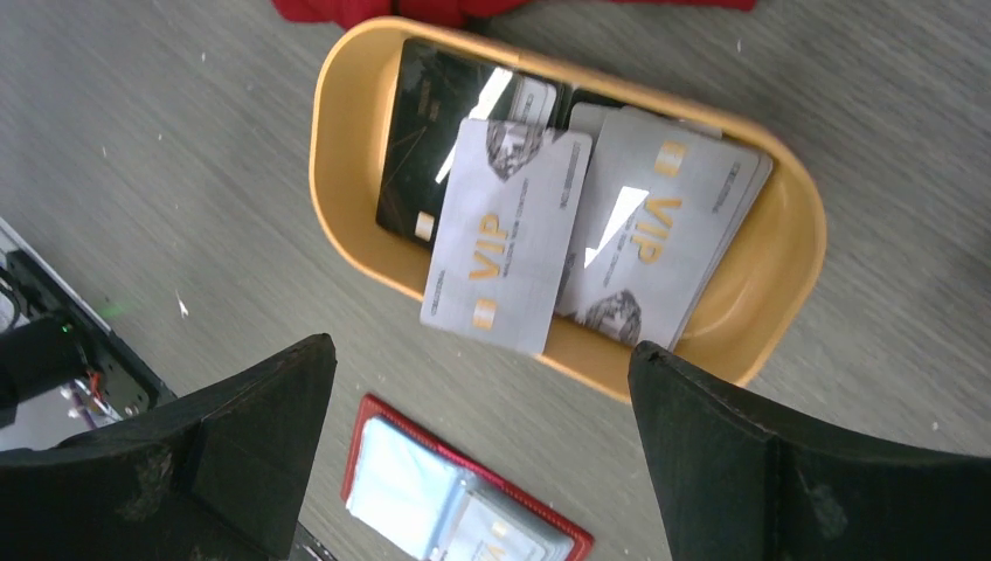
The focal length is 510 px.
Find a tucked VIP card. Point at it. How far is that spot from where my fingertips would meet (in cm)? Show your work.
Where the fingertips would meet: pixel (479, 348), depth ≈ 14.9 cm
Tucked VIP card: pixel (518, 174), depth ≈ 19.6 cm
Forward = object depth - fingertip depth = 19.6 - 14.9 = 4.7 cm
Right of the fingertips ≈ 1.4 cm
Down from the fingertips ≈ -6.1 cm
Straight-line distance = √(forward² + right² + down²) = √(4.7² + 1.4² + (-6.1)²) = 7.8 cm
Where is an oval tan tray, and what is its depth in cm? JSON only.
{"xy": [766, 277], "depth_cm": 18.0}
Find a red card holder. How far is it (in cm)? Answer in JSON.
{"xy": [373, 408], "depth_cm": 31.3}
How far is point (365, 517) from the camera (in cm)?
34.7
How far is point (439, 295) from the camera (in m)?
0.207
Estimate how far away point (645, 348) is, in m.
0.135
